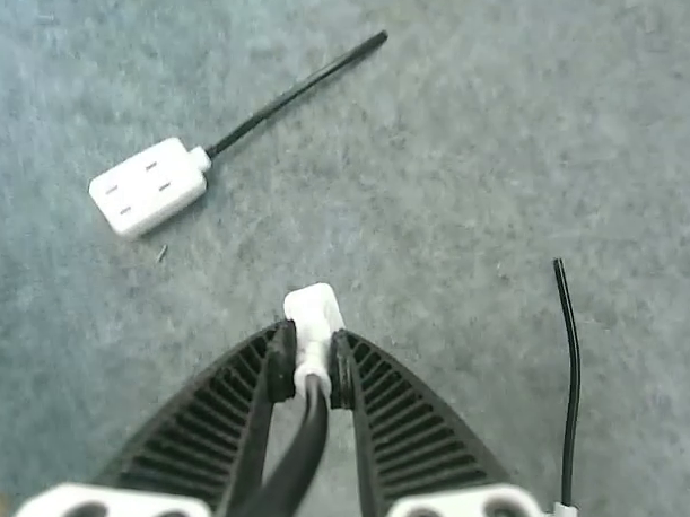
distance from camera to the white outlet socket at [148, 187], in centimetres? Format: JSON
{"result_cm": 25.3}
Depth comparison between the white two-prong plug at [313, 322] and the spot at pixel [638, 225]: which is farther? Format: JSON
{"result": "spot at pixel [638, 225]"}
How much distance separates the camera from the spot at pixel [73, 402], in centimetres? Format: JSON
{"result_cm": 25.1}
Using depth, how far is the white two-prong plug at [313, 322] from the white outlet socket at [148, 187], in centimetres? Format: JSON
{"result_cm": 14.7}
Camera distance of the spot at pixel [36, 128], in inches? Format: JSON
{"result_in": 10.6}
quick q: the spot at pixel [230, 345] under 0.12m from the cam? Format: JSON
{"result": false}
